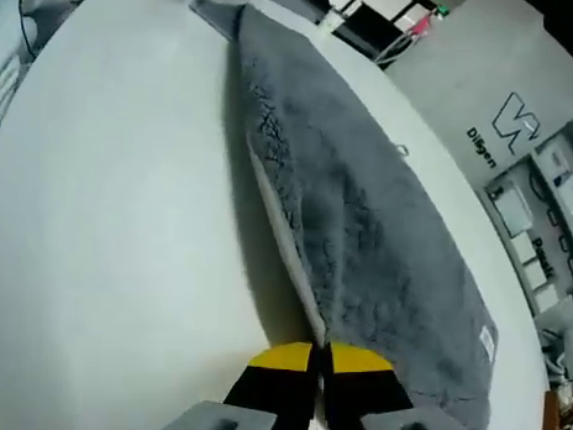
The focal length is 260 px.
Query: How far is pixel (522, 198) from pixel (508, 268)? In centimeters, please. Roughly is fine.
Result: Best guess: 149 centimeters.
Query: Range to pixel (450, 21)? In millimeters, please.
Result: Around 1835 millimeters.
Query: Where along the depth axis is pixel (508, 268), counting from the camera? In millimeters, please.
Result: 634 millimeters or so.
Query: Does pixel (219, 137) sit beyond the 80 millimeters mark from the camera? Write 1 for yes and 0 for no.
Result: 1
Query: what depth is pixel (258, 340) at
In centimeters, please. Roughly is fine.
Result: Roughly 11 centimeters from the viewpoint.
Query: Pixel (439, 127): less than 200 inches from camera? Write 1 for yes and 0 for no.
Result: 1
